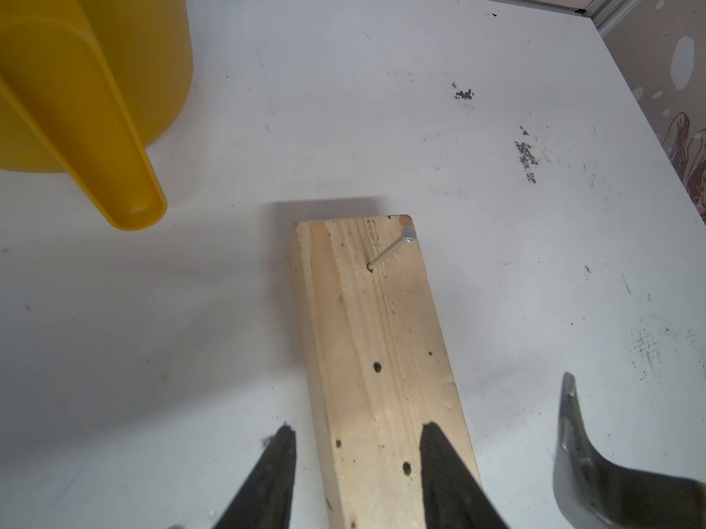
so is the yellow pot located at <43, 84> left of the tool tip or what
yep
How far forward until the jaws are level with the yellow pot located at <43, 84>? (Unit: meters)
0.042 m
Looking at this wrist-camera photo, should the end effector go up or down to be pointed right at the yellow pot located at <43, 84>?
up
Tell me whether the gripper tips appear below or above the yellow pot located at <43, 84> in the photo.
below
